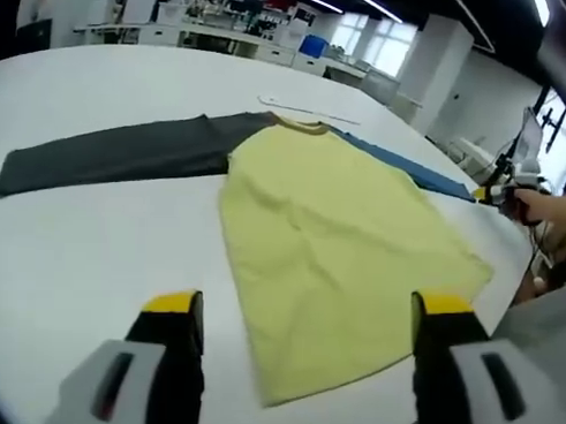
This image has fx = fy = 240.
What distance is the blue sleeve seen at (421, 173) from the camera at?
49.3 cm
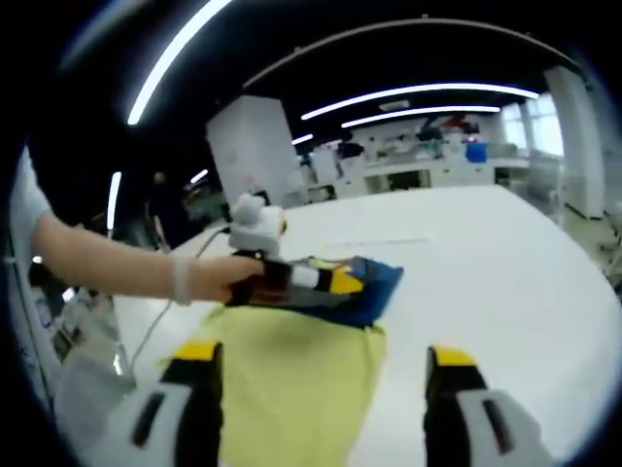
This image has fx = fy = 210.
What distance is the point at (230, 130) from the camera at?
264.1 cm
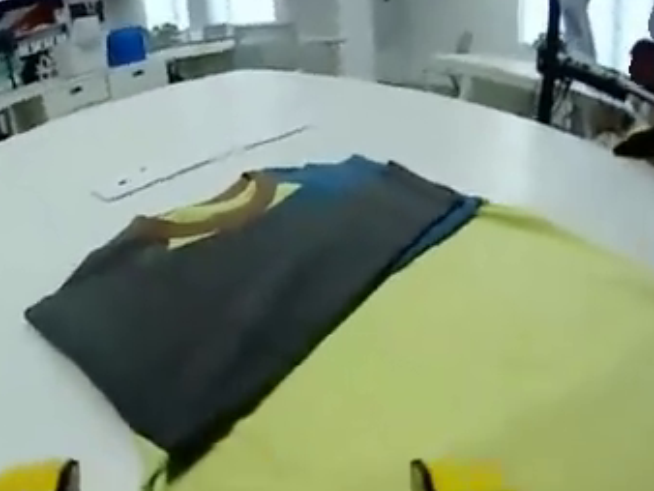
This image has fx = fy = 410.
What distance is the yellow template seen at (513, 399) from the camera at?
18.0 cm
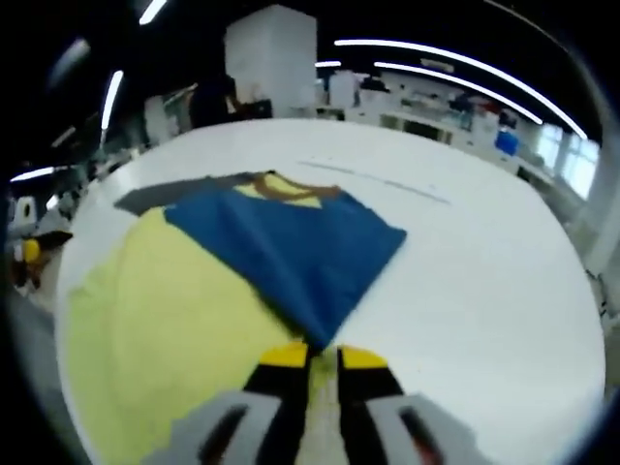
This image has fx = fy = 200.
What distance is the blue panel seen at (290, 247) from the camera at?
18.4 cm
